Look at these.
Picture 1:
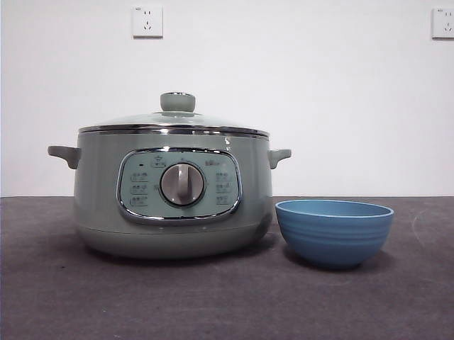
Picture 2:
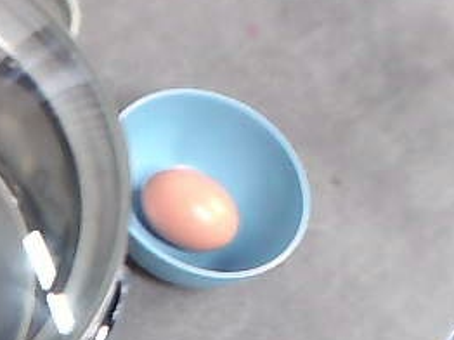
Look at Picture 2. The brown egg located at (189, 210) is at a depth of 44 centimeters.
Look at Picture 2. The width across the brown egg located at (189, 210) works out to 6 centimeters.
